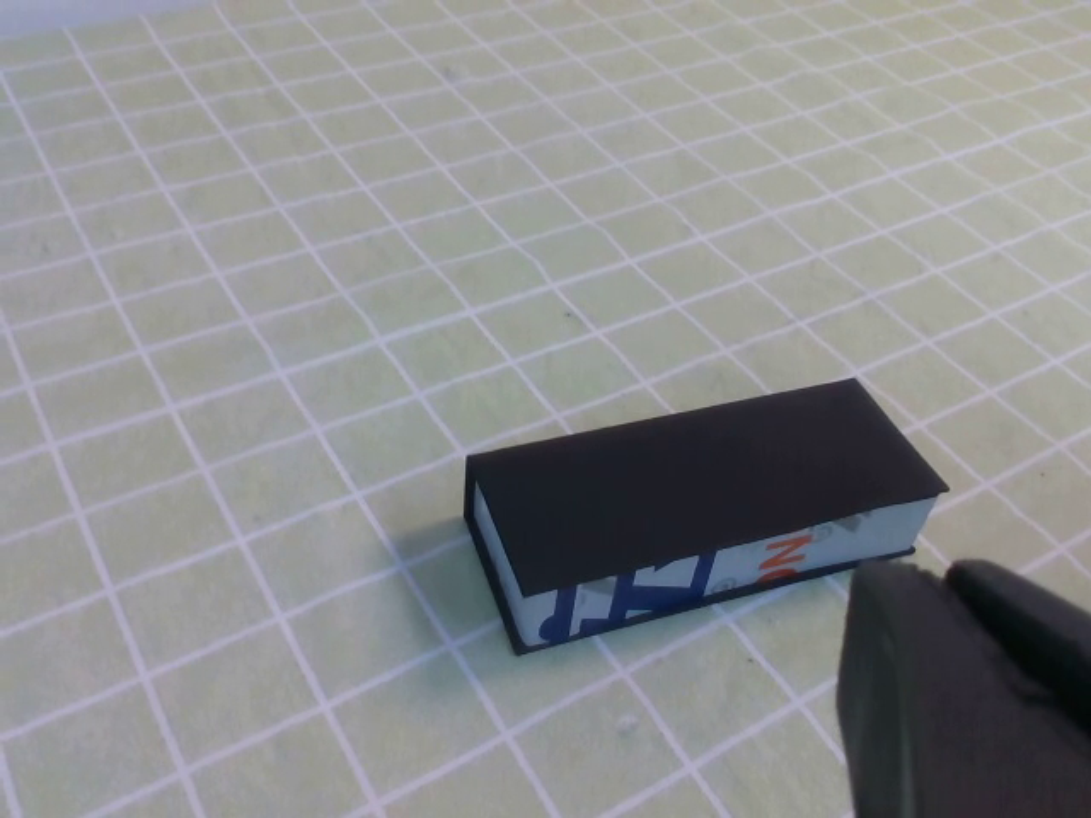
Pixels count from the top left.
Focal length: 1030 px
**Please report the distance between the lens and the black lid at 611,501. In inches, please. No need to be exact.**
Depth: 15 inches.

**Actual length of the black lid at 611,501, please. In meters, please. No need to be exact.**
It's about 0.16 meters long.

